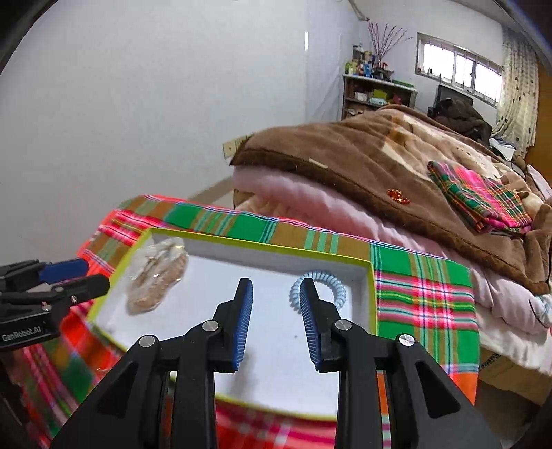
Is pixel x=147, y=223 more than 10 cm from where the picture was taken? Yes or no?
Yes

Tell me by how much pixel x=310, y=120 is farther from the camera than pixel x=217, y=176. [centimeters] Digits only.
42.7

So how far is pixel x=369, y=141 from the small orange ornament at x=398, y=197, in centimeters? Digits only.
20.8

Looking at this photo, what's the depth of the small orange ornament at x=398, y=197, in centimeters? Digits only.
38.1

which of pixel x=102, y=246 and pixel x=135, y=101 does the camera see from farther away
pixel x=135, y=101

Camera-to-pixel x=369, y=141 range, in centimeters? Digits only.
49.5

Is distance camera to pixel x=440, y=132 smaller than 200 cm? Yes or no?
Yes

